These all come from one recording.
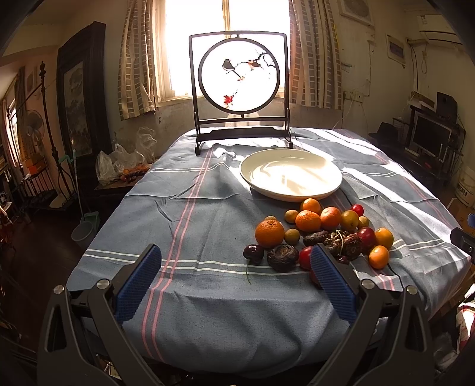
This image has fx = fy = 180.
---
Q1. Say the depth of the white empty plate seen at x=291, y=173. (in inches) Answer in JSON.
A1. {"value_in": 18.1}

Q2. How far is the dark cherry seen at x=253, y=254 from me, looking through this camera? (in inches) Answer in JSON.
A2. {"value_in": 9.7}

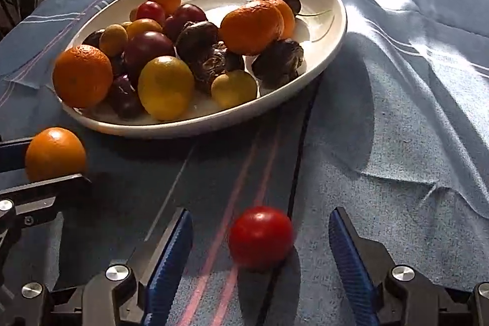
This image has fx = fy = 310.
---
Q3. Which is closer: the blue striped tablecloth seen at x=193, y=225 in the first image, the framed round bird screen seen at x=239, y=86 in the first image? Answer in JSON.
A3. {"value": "blue striped tablecloth"}

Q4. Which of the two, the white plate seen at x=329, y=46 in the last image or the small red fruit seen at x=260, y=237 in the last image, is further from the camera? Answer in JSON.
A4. {"value": "white plate"}

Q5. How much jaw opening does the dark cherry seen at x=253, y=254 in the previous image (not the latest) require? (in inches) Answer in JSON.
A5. {"value_in": 1.2}

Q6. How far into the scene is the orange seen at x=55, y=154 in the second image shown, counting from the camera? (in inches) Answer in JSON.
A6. {"value_in": 5.1}

